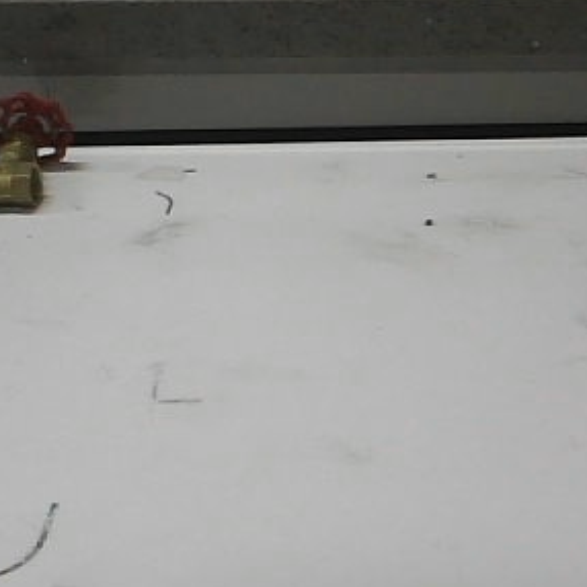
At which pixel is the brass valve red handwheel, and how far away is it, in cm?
(19, 124), 60.2 cm
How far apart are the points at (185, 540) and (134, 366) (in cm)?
11.2
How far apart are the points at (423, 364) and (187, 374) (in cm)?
9.9
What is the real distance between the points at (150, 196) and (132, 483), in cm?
25.7
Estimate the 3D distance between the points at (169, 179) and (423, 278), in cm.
19.6
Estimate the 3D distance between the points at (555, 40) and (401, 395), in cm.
29.9
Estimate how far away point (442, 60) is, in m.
0.638
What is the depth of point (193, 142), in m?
0.664
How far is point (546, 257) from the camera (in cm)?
51.2
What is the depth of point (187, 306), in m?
0.473
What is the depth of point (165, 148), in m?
0.651
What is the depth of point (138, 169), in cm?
62.6
